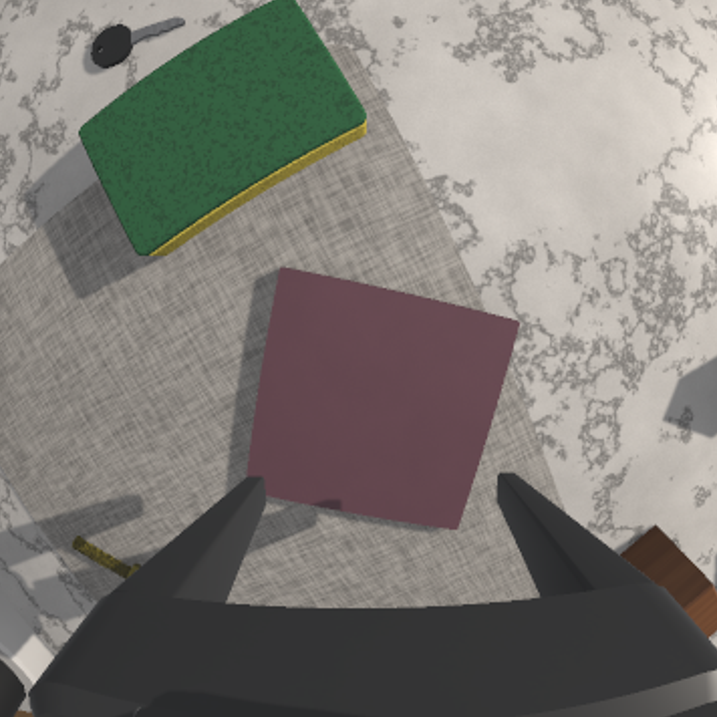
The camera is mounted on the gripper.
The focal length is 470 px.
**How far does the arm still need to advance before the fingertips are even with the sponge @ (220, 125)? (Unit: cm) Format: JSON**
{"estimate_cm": 0.8}

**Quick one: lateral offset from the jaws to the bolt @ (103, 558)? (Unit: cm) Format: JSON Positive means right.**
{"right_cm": -14.0}

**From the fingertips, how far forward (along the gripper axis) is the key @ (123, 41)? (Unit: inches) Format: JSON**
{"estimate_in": 1.0}

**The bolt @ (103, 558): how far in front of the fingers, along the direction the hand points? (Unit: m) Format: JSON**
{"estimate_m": 0.032}

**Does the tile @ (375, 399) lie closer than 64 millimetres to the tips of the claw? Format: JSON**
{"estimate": true}

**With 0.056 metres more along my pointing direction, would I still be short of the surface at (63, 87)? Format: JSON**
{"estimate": false}

